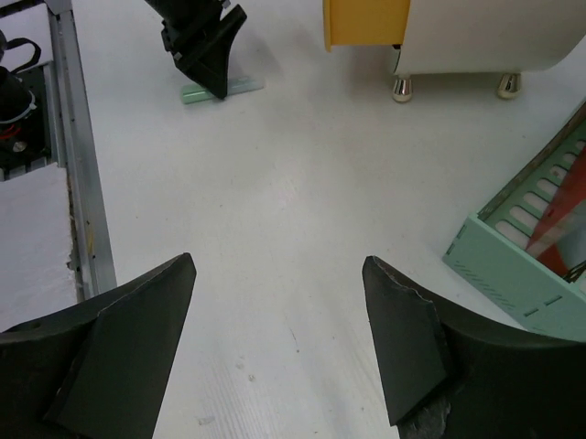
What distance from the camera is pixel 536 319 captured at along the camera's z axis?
0.293 metres

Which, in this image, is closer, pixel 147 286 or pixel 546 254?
pixel 147 286

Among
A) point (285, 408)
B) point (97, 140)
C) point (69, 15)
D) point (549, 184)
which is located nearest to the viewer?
point (285, 408)

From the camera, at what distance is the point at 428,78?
0.466 m

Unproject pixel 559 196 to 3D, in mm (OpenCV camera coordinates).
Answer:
(254, -27, 337)

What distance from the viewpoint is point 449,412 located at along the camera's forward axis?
71 millimetres

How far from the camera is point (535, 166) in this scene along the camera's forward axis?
1.144 ft

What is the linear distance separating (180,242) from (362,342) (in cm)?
21.9

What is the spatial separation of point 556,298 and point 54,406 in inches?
12.00

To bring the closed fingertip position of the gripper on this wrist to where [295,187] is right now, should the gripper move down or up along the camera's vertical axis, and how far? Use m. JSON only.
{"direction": "up", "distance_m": 0.059}

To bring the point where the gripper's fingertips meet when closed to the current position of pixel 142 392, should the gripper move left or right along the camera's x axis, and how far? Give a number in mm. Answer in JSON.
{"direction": "left", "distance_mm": 37}

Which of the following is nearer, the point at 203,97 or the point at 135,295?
the point at 135,295

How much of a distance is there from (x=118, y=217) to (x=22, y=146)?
0.675 ft

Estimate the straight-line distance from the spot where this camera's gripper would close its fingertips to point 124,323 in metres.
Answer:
0.071

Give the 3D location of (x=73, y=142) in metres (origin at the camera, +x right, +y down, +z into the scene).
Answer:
(-0.314, -0.118, 0.507)

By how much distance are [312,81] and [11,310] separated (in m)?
0.452

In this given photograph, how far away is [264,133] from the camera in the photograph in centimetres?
45.7

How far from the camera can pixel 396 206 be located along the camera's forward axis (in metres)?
0.385

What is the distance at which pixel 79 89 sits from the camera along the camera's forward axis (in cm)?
56.3

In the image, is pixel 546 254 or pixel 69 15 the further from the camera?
pixel 69 15

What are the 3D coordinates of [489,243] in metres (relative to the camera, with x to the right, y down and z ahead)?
(0.152, 0.015, 0.277)

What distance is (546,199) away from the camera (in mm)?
363

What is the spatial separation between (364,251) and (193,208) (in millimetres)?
201

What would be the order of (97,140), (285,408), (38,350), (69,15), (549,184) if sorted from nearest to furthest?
(38,350) → (285,408) → (549,184) → (97,140) → (69,15)

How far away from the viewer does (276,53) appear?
0.527m

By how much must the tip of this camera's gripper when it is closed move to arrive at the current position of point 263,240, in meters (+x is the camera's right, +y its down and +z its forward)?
(-0.026, 0.000, 0.237)

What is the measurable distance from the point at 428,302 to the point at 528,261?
209 mm
